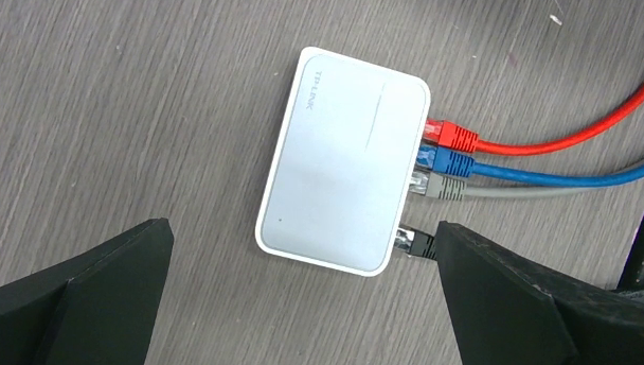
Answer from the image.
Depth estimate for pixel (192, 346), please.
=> In camera coordinates, pixel (192, 346) has a depth of 9.6 inches.
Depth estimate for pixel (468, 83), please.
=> In camera coordinates, pixel (468, 83) has a depth of 10.2 inches.
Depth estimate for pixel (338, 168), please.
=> In camera coordinates, pixel (338, 168) has a depth of 8.9 inches.
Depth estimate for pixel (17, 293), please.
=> In camera coordinates, pixel (17, 293) has a depth of 3.3 inches.
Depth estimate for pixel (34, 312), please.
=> In camera coordinates, pixel (34, 312) has a depth of 3.0 inches.
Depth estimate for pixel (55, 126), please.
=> In camera coordinates, pixel (55, 126) has a depth of 9.0 inches.
